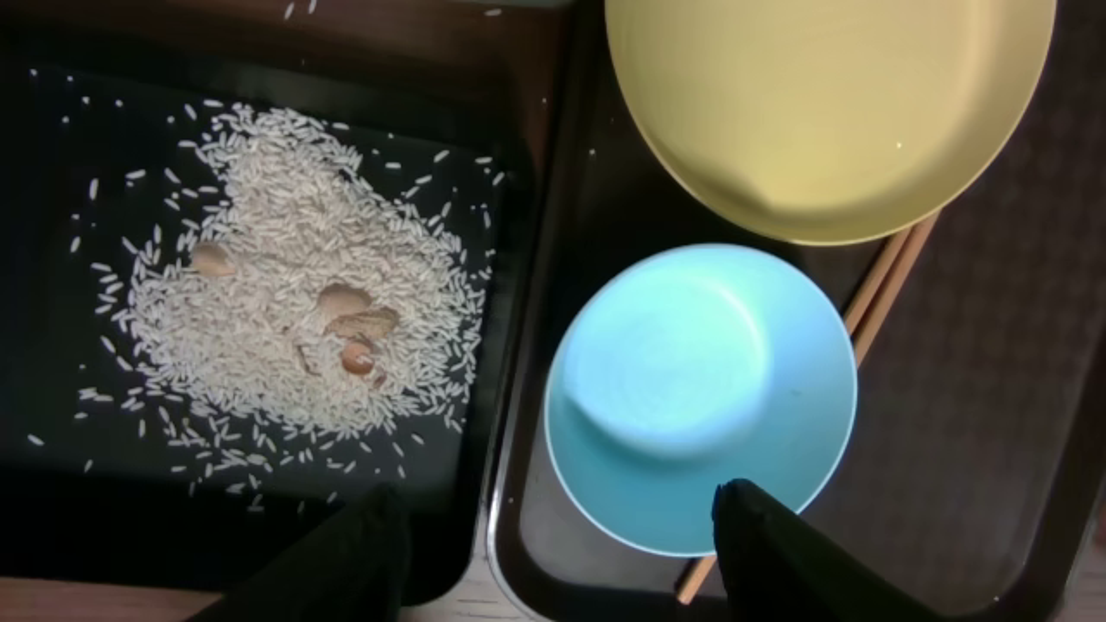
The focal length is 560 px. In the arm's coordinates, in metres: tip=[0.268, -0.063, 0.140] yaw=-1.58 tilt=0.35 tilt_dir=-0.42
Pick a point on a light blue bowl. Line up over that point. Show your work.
Light blue bowl: at (700, 386)
Where the gripper would land: (506, 345)
Gap right in the image ≈ 0.085 m
Gap up in the image ≈ -0.019 m
Image right, in the arm's axes = (cos(yaw), sin(yaw)) = (cos(-1.58), sin(-1.58)) = (-0.009, -1.000)
Image up, in the arm's axes = (-sin(yaw), cos(yaw)) = (1.000, -0.009)
Move = gap right × image right + gap up × image up = 0.085 × (-0.009, -1.000) + (-0.019) × (1.000, -0.009) = (-0.020, -0.085) m
Goal = tip + move = (0.268, -0.063) + (-0.020, -0.085) = (0.248, -0.148) m
Distance to move = √((-0.020)² + (-0.085)²) = 0.087 m
Lined up to begin with (within 0.02 m)? 0.087 ≥ 0.02, so no
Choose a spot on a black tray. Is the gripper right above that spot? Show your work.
Black tray: at (954, 503)
Where the gripper would land: (506, 345)
Gap right in the image ≈ 0.226 m
Gap up in the image ≈ -0.087 m
Image right, in the arm's axes = (cos(yaw), sin(yaw)) = (cos(-1.58), sin(-1.58)) = (-0.009, -1.000)
Image up, in the arm's axes = (-sin(yaw), cos(yaw)) = (1.000, -0.009)
Move = gap right × image right + gap up × image up = 0.226 × (-0.009, -1.000) + (-0.087) × (1.000, -0.009) = (-0.089, -0.225) m
Goal = tip + move = (0.268, -0.063) + (-0.089, -0.225) = (0.179, -0.288) m
Distance to move = √((-0.089)² + (-0.225)²) = 0.242 m
Lined up (within 0.02 m)? 0.242 ≥ 0.02, so no
